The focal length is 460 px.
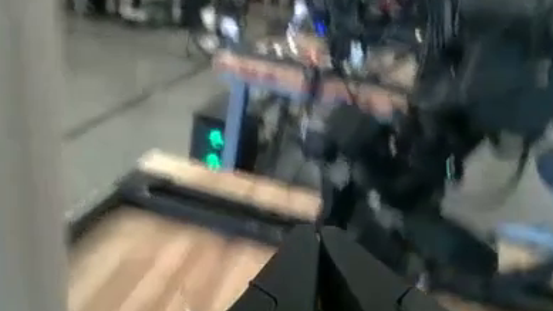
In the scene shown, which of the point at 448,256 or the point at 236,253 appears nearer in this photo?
the point at 448,256

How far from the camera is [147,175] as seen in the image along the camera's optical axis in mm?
702

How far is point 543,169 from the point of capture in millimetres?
2134

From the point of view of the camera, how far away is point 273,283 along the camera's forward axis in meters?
0.074

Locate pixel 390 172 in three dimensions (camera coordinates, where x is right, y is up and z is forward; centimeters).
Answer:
(8.6, -1.3, 34.6)

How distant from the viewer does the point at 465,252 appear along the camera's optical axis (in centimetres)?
32.4

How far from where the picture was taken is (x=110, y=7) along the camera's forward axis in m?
4.094

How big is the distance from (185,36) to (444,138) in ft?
13.296

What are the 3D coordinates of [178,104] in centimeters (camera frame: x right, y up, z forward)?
(-64.7, 33.5, 306.5)

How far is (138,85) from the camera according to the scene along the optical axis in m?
3.237

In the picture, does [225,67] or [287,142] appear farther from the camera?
[287,142]

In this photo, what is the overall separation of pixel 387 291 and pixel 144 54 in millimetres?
4090

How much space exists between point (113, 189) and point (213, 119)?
125.2cm

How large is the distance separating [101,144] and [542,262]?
2.187 meters

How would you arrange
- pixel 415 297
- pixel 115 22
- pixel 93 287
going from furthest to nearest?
1. pixel 115 22
2. pixel 93 287
3. pixel 415 297

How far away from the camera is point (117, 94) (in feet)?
9.890

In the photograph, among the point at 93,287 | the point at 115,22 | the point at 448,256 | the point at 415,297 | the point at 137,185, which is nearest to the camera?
the point at 415,297

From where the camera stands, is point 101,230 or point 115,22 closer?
point 101,230

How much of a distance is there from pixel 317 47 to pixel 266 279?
1.884m

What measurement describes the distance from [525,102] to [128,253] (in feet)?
1.486

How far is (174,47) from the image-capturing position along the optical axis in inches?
164.67

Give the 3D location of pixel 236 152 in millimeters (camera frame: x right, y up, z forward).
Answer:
(-143, 9, 1670)

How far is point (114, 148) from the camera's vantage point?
7.666 feet
